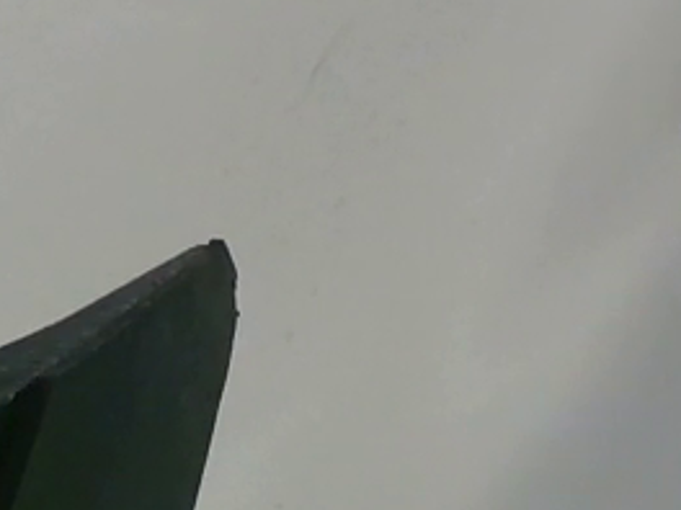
**Question:** distance camera point 460,109
**Answer:** Point 460,109 has a depth from the camera of 0.384 m.

**Question:** Is point 27,78 or is point 661,171 the farther one from the camera?
**Answer:** Of the two, point 27,78 and point 661,171, the farther is point 27,78.

**Question:** hey which is further back, point 99,361 or point 205,294
**Answer:** Out of point 99,361 and point 205,294, the one further from the camera is point 205,294.

